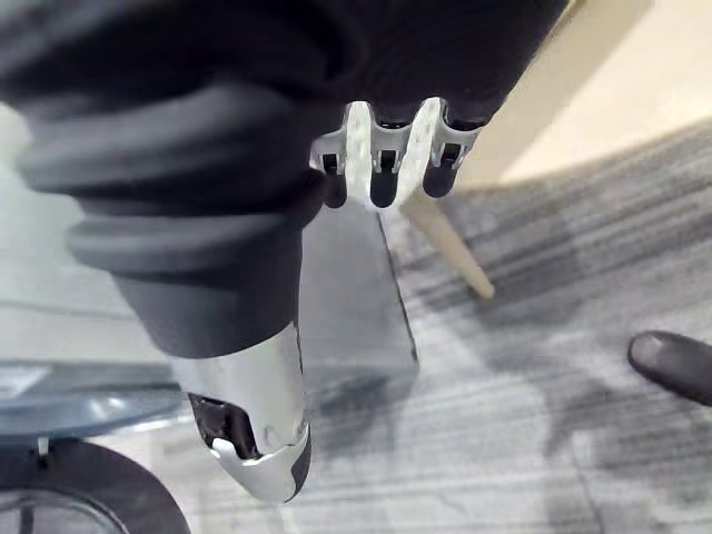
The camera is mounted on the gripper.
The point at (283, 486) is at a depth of 12.9 cm.
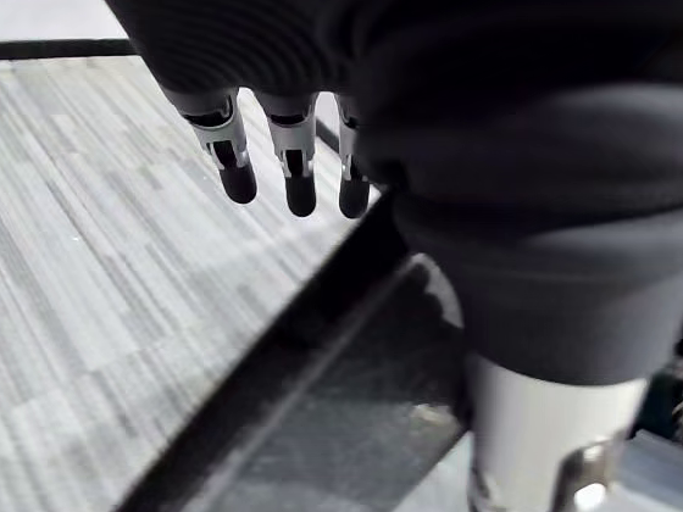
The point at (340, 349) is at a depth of 8.9 cm.
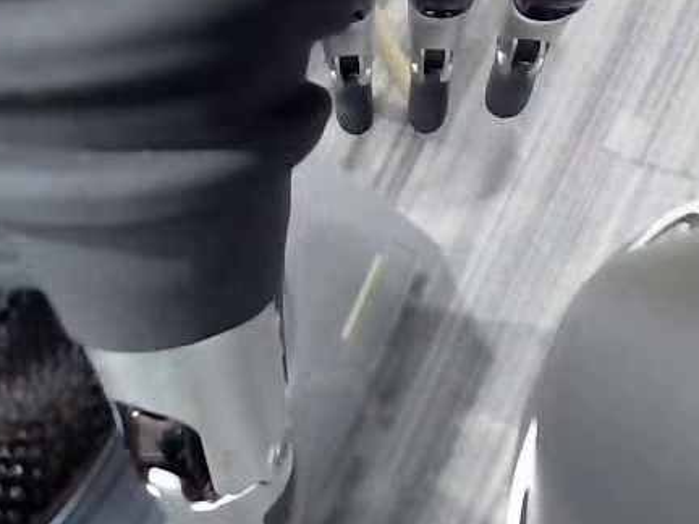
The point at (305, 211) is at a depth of 37.1 cm.
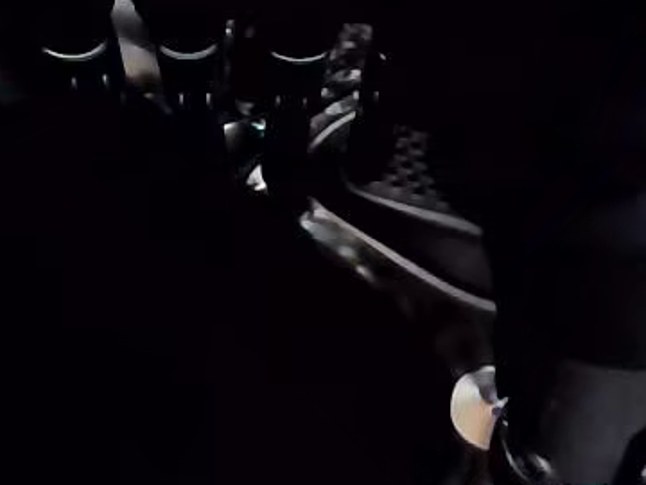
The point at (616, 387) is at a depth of 9.2 cm.
